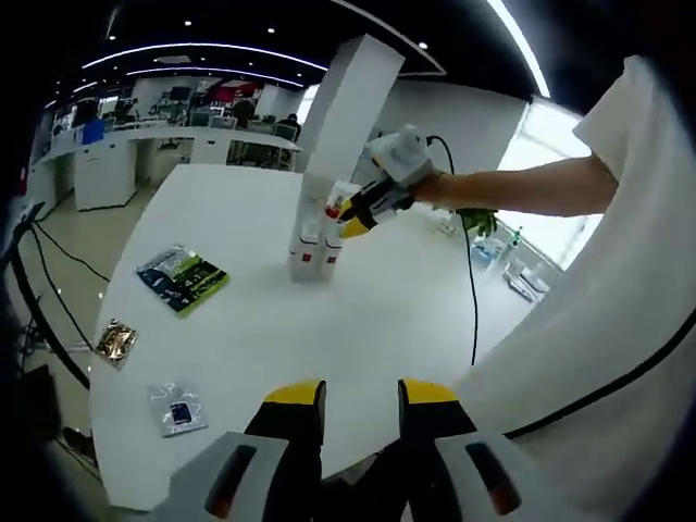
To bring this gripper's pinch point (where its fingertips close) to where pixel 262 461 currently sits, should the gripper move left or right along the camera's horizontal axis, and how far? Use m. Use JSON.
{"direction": "left", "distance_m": 0.024}

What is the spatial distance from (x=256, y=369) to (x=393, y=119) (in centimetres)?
391.3

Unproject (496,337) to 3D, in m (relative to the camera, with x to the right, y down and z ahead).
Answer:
(0.352, 0.159, 0.495)

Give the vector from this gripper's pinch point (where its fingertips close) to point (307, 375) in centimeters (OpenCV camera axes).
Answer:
(-6.2, 7.6, 14.1)

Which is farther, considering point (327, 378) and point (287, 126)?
point (287, 126)

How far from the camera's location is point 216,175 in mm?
719

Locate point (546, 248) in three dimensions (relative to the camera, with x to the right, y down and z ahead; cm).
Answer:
(192.5, -27.5, 176.0)

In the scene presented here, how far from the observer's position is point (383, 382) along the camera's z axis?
296mm

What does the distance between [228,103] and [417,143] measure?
16.702 feet

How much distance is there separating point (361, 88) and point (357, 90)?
0.225 ft

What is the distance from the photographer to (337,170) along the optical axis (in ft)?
9.201

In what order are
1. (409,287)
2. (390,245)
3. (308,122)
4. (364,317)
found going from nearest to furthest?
1. (364,317)
2. (409,287)
3. (390,245)
4. (308,122)

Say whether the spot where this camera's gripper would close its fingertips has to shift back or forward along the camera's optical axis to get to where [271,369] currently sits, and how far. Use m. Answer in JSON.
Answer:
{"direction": "forward", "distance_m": 0.128}

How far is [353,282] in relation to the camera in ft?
1.545

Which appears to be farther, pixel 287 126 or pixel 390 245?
pixel 287 126

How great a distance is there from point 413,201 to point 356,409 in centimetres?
29.4

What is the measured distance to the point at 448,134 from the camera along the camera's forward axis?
8.024 feet

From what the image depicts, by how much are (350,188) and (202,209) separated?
2.774 ft

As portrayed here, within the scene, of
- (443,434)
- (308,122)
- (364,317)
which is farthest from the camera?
(308,122)

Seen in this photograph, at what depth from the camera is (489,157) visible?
2.104 metres

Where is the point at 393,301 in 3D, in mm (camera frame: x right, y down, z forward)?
(71, 54, 464)

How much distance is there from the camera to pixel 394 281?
53.7 cm

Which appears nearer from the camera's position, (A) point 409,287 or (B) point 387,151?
(B) point 387,151

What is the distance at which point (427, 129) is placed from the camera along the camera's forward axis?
2.651m

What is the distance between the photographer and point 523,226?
1.938m

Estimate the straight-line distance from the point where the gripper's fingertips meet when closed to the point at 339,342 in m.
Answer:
0.214

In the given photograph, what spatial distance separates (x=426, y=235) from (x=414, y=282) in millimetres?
467
